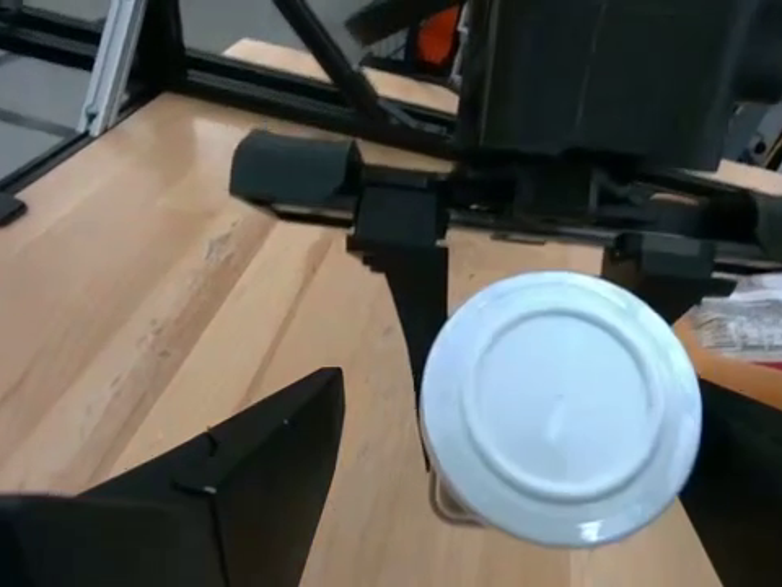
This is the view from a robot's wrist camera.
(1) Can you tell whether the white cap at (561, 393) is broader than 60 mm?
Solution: No
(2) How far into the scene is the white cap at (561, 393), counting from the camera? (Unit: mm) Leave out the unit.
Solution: 77
